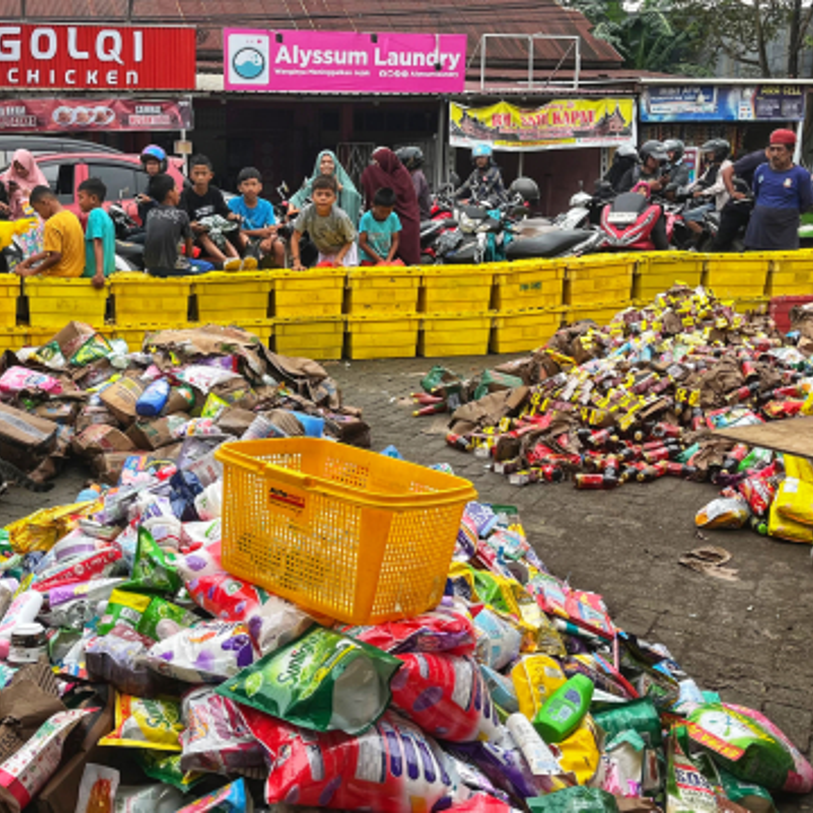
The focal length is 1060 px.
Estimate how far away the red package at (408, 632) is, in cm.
294.5
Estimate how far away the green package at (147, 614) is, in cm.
345.5
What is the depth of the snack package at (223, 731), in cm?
282.6
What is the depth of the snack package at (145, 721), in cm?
296.3
